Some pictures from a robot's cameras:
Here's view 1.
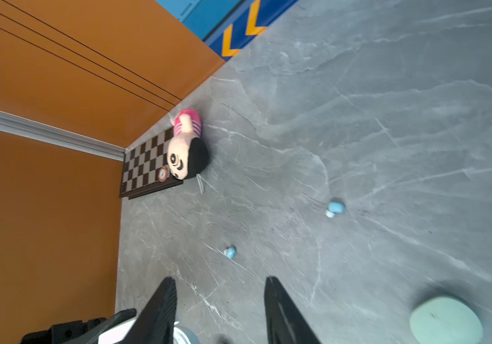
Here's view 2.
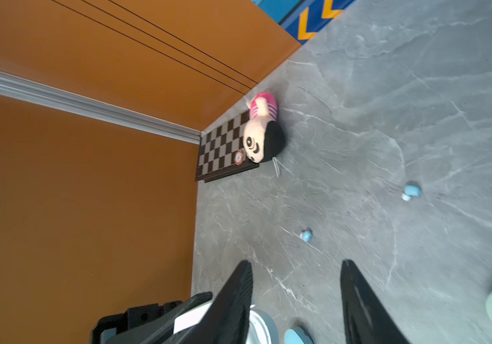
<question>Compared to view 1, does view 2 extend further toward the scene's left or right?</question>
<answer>Left</answer>
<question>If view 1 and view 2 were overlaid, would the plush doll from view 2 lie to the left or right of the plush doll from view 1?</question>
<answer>Right</answer>
